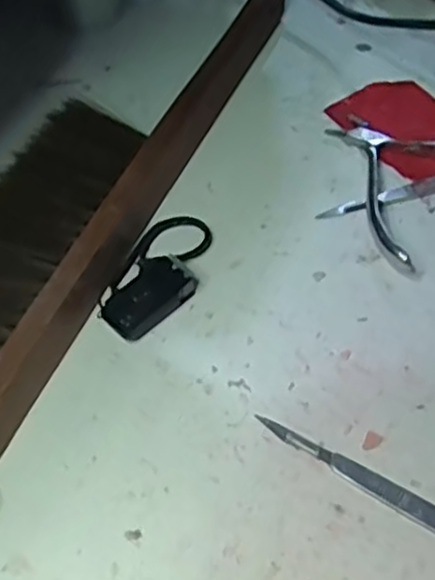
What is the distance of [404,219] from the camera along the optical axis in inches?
14.62

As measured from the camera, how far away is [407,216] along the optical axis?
37.2 cm

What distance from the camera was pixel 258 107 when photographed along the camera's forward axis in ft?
1.42

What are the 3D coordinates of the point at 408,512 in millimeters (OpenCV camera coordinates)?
(78, 91, 276)

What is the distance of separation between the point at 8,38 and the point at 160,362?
0.26m

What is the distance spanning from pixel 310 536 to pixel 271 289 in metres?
0.13

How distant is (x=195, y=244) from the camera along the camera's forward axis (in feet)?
1.20

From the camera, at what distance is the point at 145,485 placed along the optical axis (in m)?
0.29

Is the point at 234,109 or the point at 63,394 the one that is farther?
the point at 234,109

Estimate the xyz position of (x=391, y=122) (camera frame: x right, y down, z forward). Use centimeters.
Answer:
(10.1, -9.7, 40.6)

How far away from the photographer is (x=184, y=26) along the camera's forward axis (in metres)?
0.50

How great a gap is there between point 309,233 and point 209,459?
0.14 metres

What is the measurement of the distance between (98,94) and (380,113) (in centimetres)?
18.0

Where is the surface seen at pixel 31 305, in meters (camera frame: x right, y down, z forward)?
(-0.088, 0.008, 0.329)

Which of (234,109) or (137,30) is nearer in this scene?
(234,109)

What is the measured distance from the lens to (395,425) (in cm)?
30.0

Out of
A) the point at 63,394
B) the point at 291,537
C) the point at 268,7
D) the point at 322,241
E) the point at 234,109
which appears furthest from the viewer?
the point at 268,7

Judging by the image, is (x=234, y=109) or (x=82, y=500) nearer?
(x=82, y=500)

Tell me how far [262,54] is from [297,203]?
12.9 centimetres

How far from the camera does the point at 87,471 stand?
11.80 inches

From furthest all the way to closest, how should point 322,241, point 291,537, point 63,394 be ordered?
1. point 322,241
2. point 63,394
3. point 291,537

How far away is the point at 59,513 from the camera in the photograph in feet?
0.95

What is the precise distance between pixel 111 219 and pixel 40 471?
4.99 inches
